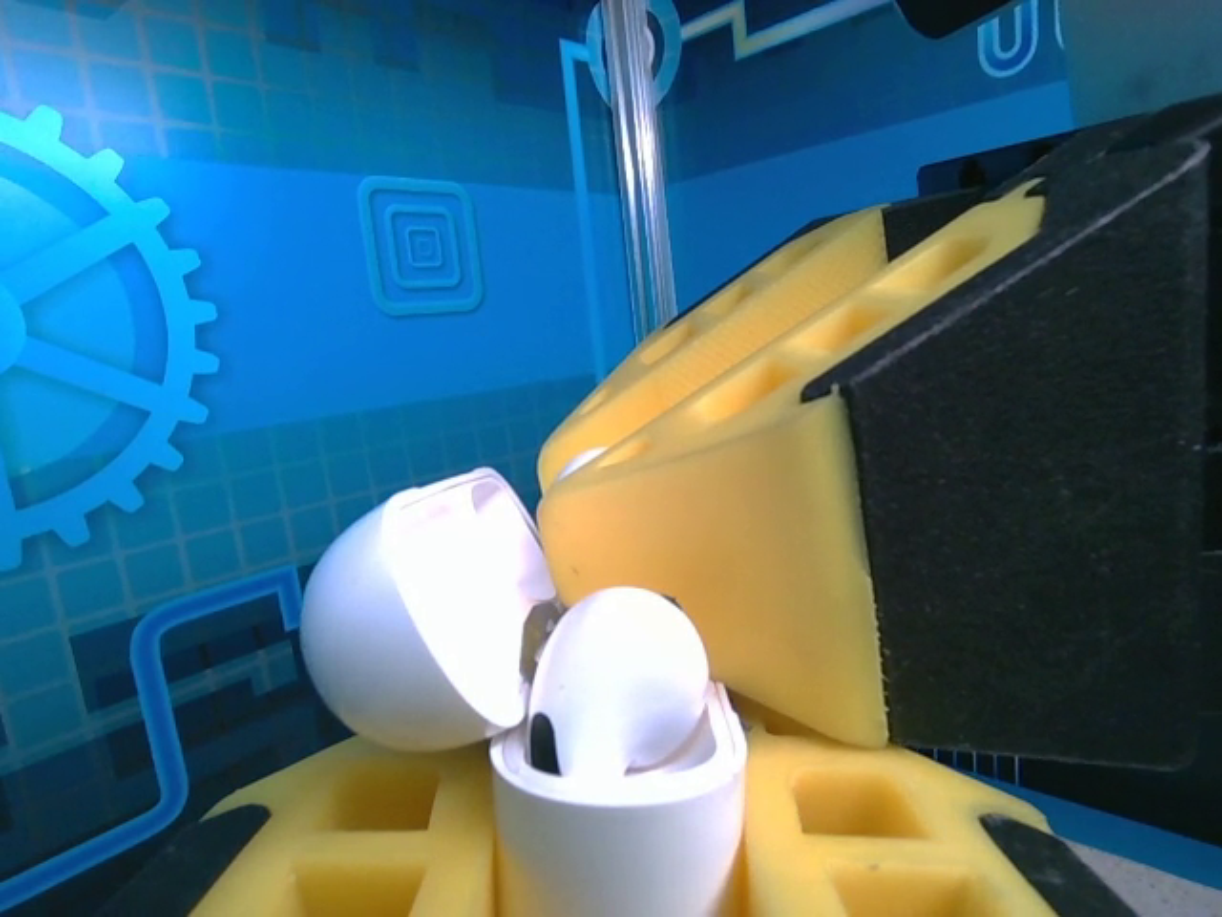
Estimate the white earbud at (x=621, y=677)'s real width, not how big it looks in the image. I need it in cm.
1.5 cm
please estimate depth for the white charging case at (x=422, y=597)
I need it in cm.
6.3 cm
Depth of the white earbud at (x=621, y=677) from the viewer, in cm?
6.3 cm
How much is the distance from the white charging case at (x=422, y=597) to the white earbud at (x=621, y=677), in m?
0.018 m
